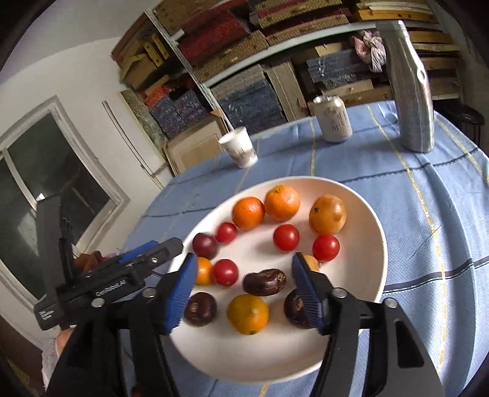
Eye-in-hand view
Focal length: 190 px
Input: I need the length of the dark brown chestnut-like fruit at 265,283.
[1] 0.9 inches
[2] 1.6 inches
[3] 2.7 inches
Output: 2
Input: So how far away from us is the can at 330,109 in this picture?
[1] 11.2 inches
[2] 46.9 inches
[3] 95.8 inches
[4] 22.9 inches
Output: 1
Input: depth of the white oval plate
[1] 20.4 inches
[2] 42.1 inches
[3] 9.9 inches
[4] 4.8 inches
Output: 4
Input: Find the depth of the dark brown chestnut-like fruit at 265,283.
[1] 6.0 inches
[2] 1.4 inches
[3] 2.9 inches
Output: 1
